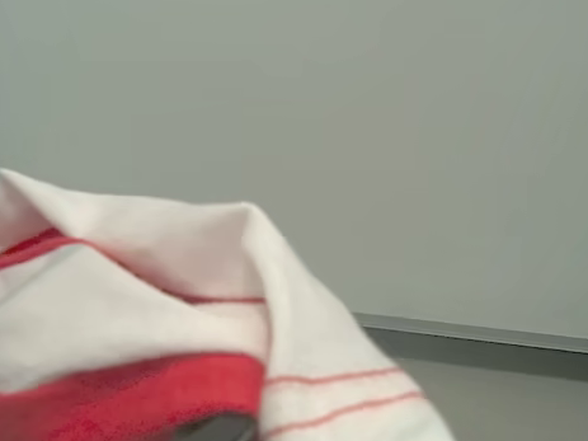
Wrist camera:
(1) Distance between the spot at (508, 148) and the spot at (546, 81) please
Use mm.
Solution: My estimate is 68mm.
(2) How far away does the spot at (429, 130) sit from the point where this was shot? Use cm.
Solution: Its depth is about 63.5cm.
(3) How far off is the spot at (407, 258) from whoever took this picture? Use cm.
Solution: Estimated at 71.0cm.
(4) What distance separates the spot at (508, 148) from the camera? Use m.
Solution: Somewhere near 0.628m.
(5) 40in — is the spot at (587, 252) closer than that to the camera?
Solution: yes
